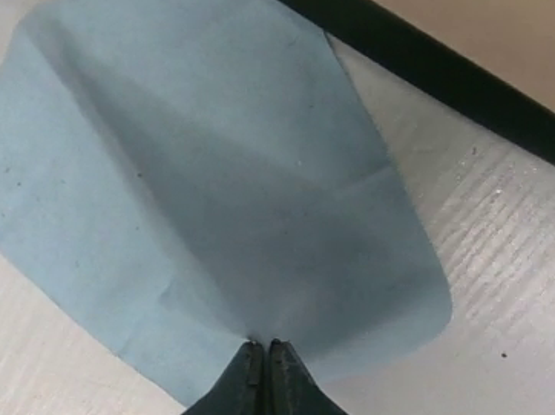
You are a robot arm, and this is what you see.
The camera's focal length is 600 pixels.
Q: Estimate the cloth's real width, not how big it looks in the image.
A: About 14.5 centimetres
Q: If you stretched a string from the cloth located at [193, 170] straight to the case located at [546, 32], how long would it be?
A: About 9.9 centimetres
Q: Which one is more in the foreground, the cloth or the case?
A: The case
